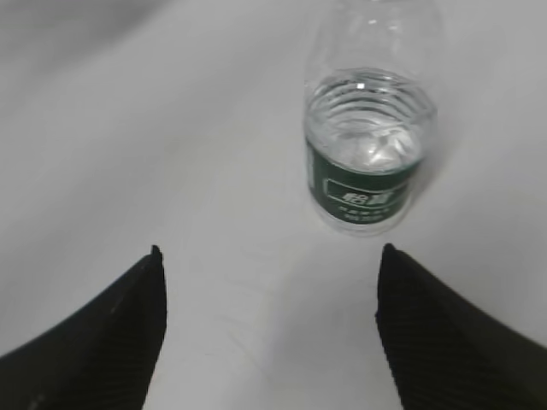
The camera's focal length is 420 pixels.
> If we only count the gripper's forward direction, how far is the bottle from the fingertips?
(A) 3.8 cm
(B) 7.8 cm
(B) 7.8 cm
> The gripper needs to line up with the bottle; what side-to-side move does that take?
(A) left by 4.5 cm
(B) right by 4.5 cm
(B) right by 4.5 cm
